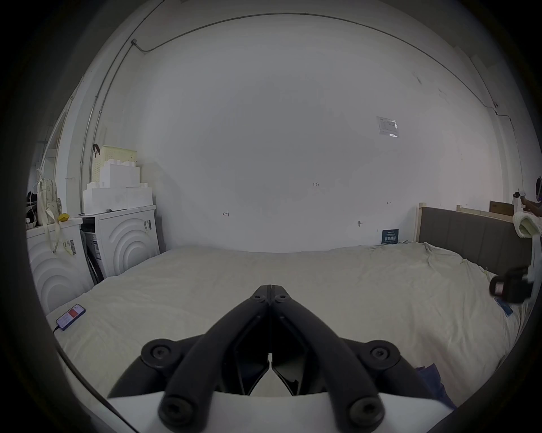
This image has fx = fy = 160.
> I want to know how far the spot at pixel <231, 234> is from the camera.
115.1 centimeters
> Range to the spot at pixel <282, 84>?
96.7 centimeters
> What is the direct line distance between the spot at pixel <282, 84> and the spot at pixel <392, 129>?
96.7 centimeters
